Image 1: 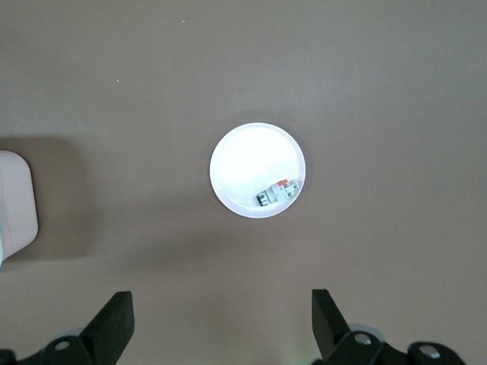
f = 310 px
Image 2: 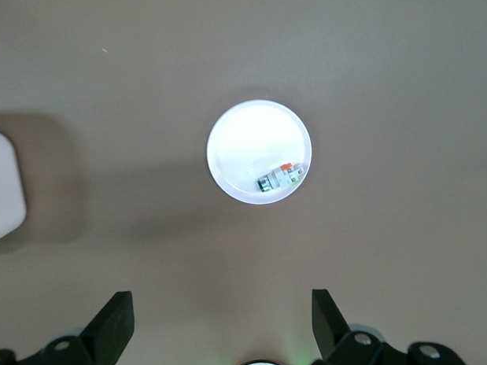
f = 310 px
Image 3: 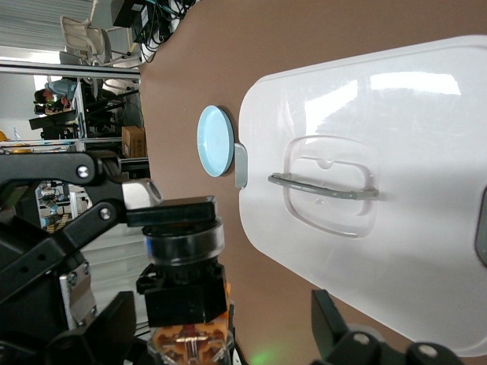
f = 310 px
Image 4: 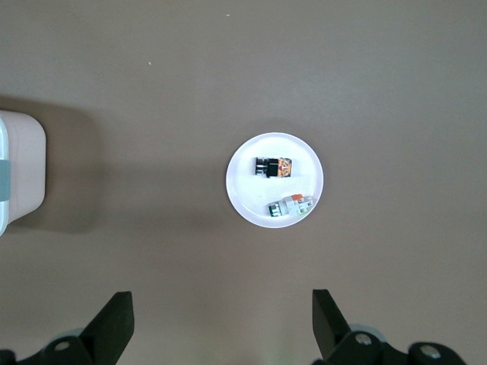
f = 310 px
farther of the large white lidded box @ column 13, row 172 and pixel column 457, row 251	pixel column 457, row 251
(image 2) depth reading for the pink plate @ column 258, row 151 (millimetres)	552
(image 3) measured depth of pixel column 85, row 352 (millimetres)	99
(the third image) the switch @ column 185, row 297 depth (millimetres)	133
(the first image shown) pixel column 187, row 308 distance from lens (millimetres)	649
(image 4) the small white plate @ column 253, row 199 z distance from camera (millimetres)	602
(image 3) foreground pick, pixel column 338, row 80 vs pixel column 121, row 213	pixel column 121, row 213
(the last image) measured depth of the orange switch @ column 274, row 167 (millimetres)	565
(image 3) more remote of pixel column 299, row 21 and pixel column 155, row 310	pixel column 299, row 21
